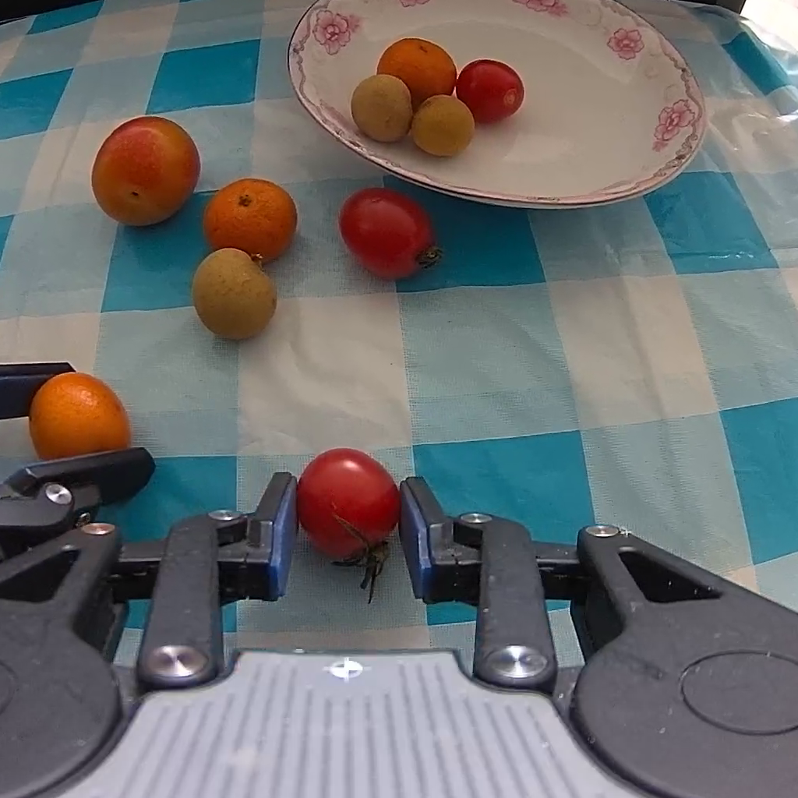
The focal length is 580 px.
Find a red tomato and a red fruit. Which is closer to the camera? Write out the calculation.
Red tomato: pixel (493, 92), depth ≈ 21.7 cm
Red fruit: pixel (346, 493), depth ≈ 13.5 cm
Comparison: 13.5 < 21.7
Closer to the camera: red fruit
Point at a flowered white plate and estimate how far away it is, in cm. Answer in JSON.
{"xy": [610, 120], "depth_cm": 23.1}
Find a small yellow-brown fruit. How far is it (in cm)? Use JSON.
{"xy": [380, 106], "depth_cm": 20.9}
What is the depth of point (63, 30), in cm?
30.4
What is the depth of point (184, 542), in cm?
8.8
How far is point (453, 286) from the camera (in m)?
0.207
